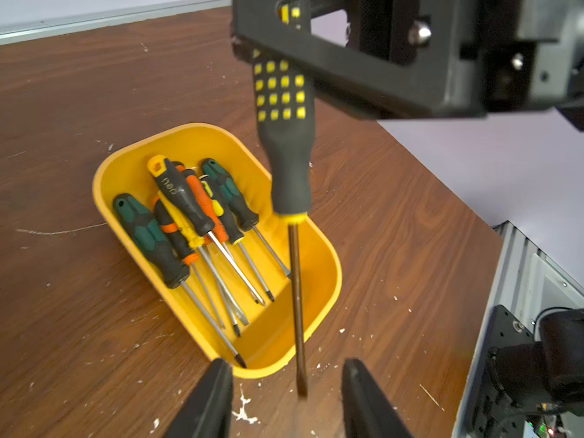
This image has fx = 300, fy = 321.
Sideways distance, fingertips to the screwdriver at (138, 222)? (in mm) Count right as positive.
-144

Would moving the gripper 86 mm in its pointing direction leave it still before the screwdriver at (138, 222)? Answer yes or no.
yes

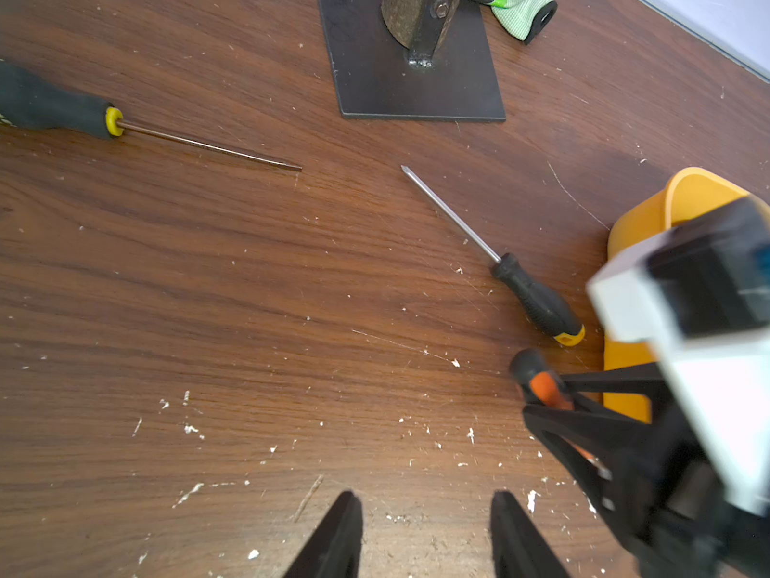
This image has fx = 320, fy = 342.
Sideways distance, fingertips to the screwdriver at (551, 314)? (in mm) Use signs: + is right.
100

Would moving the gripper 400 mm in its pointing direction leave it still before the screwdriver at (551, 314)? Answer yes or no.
no

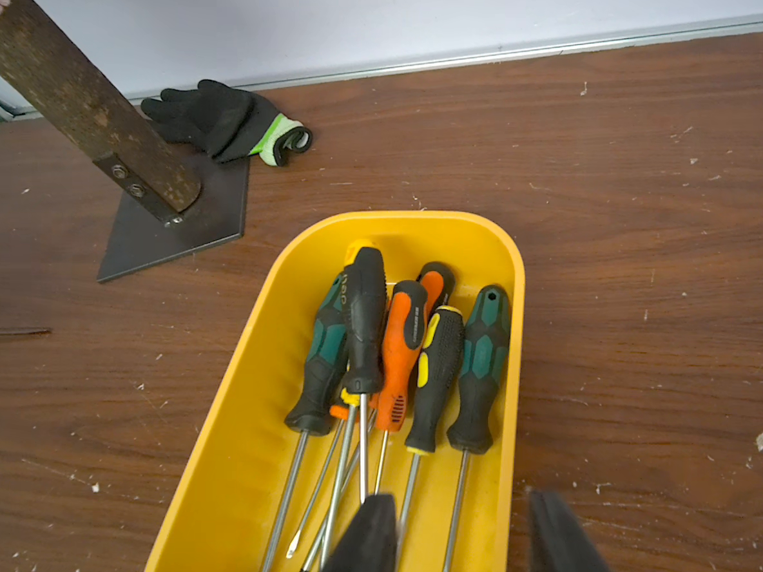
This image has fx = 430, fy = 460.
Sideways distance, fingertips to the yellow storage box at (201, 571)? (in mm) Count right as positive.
-125

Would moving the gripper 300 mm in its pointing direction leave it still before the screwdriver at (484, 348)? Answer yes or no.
no

